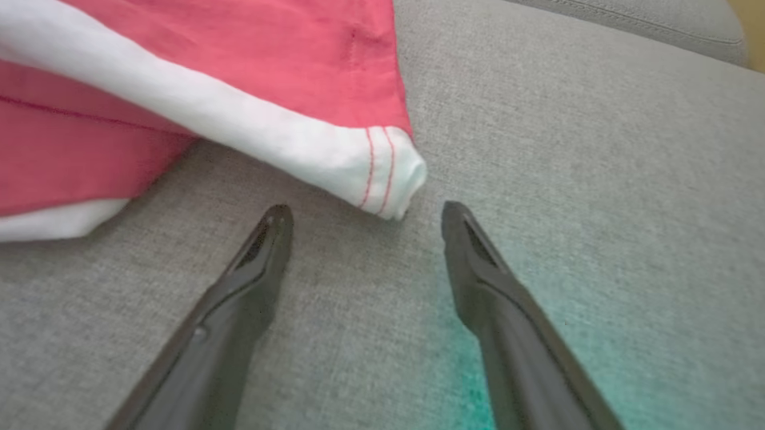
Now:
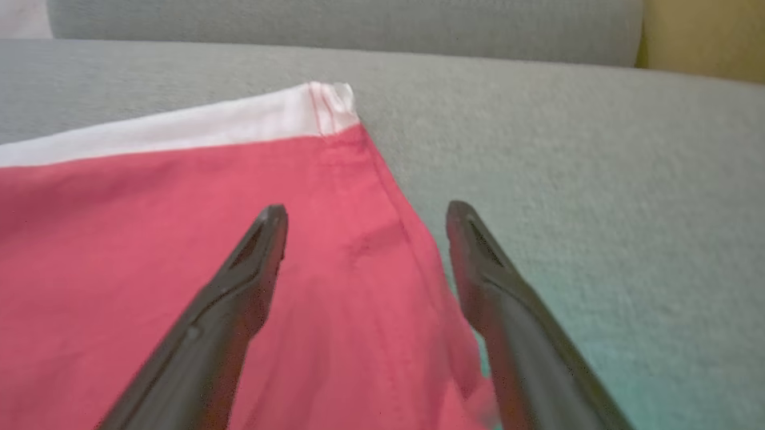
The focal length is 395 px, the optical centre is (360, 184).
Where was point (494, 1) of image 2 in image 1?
[649, 26]
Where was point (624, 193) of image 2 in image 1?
out of view
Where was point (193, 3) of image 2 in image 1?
out of view
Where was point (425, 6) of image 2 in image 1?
[595, 18]
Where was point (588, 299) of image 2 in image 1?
out of view
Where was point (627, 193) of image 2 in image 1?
out of view
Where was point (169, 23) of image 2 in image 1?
out of view
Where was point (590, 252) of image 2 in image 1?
out of view
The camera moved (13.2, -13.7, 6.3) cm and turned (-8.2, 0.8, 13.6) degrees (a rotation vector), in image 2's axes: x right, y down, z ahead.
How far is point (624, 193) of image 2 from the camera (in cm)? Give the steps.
Same point in image 1: out of view, so can't triangulate
Depth: about 14.1 cm
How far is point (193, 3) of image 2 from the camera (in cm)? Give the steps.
Same point in image 1: out of view, so can't triangulate
Depth: about 32.8 cm
